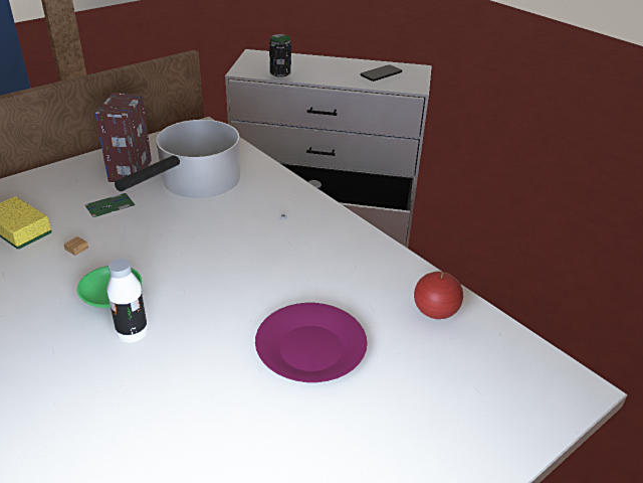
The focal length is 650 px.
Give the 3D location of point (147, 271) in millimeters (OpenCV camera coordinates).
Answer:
(-305, 52, 1131)

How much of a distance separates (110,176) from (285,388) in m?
0.68

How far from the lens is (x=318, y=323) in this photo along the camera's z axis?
1.03m

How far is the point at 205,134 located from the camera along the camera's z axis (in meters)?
1.42

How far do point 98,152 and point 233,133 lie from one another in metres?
0.33

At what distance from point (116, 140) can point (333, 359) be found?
666 mm

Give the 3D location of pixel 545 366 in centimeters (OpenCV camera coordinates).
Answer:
(33.5, 18.8, 97.9)

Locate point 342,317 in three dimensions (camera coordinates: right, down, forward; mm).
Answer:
(33, 120, 1027)

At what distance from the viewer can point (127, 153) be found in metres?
1.32

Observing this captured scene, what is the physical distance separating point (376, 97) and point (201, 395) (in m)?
1.50

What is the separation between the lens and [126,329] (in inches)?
38.38

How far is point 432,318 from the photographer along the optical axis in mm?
1045

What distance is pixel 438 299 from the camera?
1.01 meters

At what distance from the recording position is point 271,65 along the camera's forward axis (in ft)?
7.33

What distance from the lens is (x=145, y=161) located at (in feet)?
4.60

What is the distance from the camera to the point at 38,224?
46.55 inches

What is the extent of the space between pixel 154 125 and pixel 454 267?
1.51 meters

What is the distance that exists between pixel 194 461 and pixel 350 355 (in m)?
0.27
